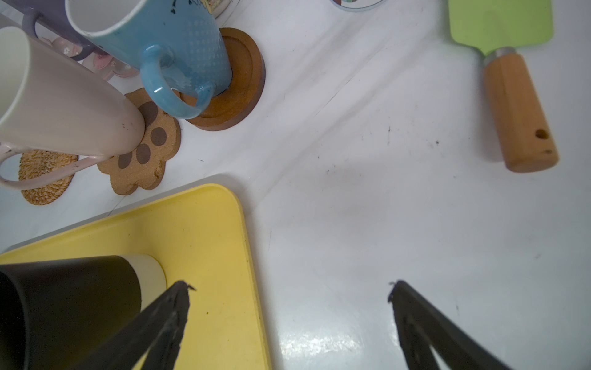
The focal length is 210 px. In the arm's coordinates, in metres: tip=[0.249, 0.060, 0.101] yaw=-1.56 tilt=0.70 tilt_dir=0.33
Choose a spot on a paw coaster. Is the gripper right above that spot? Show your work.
Paw coaster: at (136, 168)
Where the gripper would land: (312, 257)
Gap right in the picture ≈ -0.200 m
Gap up in the picture ≈ 0.084 m
Picture right, in the arm's axes = (cos(yaw), sin(yaw)) = (cos(-1.56), sin(-1.56)) = (0.011, -1.000)
Picture up, in the arm's axes = (-sin(yaw), cos(yaw)) = (1.000, 0.011)
Move = gap right × picture right + gap up × picture up = -0.200 × (0.011, -1.000) + 0.084 × (1.000, 0.011) = (0.082, 0.201) m
New position = tip + move = (0.249, 0.060) + (0.082, 0.201) = (0.331, 0.261) m
Distance to move = √(0.082² + 0.201²) = 0.217 m
Lined up (within 0.02 m)? 0.217 ≥ 0.02, so no
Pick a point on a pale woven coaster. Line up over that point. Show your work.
Pale woven coaster: at (48, 161)
Where the gripper would land: (312, 257)
Gap right in the picture ≈ -0.360 m
Gap up in the picture ≈ 0.105 m
Picture right, in the arm's axes = (cos(yaw), sin(yaw)) = (cos(-1.56), sin(-1.56)) = (0.011, -1.000)
Picture up, in the arm's axes = (-sin(yaw), cos(yaw)) = (1.000, 0.011)
Move = gap right × picture right + gap up × picture up = -0.360 × (0.011, -1.000) + 0.105 × (1.000, 0.011) = (0.101, 0.361) m
New position = tip + move = (0.249, 0.060) + (0.101, 0.361) = (0.350, 0.421) m
Distance to move = √(0.101² + 0.361²) = 0.375 m
Already lined up (within 0.02 m)? 0.375 ≥ 0.02, so no
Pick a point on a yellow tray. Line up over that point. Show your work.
Yellow tray: at (187, 229)
Where the gripper would land: (312, 257)
Gap right in the picture ≈ -0.127 m
Gap up in the picture ≈ 0.021 m
Picture right, in the arm's axes = (cos(yaw), sin(yaw)) = (cos(-1.56), sin(-1.56)) = (0.011, -1.000)
Picture up, in the arm's axes = (-sin(yaw), cos(yaw)) = (1.000, 0.011)
Move = gap right × picture right + gap up × picture up = -0.127 × (0.011, -1.000) + 0.021 × (1.000, 0.011) = (0.020, 0.127) m
New position = tip + move = (0.249, 0.060) + (0.020, 0.127) = (0.269, 0.187) m
Distance to move = √(0.020² + 0.127²) = 0.129 m
Already lined up (within 0.02 m)? 0.129 ≥ 0.02, so no
